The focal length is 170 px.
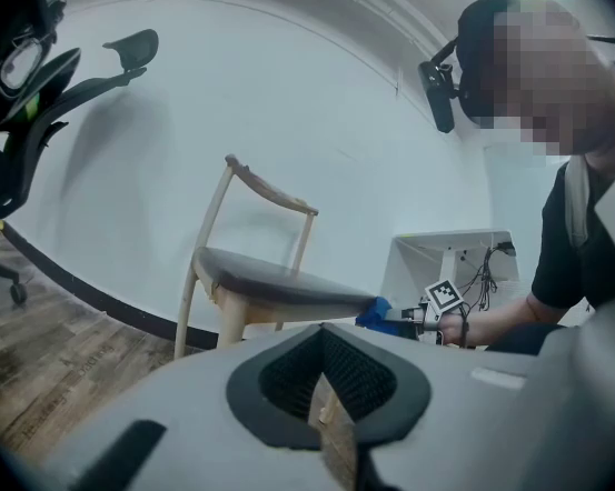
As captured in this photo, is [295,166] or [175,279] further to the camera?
[295,166]

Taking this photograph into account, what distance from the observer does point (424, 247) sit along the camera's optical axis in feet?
2.812

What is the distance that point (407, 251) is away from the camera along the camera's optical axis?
100.2cm

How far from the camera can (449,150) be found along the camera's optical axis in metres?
1.392

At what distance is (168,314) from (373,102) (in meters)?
1.725

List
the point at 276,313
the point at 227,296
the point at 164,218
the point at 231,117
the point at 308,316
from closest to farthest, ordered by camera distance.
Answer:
the point at 227,296 → the point at 276,313 → the point at 308,316 → the point at 164,218 → the point at 231,117

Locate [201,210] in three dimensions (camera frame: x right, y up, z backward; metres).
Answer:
(-0.411, 0.135, -0.588)

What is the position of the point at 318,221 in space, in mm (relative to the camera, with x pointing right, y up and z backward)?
(51, 111, -768)

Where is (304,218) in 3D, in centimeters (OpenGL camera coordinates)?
(-1.5, 12.2, -74.3)

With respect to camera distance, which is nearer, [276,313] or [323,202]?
[276,313]

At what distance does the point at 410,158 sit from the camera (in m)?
1.064

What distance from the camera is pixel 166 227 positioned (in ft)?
1.756

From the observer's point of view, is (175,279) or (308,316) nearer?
(308,316)

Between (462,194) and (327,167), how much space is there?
1771mm

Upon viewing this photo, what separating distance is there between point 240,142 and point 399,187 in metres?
0.974

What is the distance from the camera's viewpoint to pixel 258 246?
66.7cm

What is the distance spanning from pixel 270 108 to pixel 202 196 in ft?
1.790

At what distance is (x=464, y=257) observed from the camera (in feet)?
2.340

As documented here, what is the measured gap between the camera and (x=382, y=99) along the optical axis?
998 mm

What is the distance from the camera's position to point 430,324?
285mm

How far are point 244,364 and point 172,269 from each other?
0.681 metres

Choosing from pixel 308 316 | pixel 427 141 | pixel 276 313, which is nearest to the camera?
pixel 276 313

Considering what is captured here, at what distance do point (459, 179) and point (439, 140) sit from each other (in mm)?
519
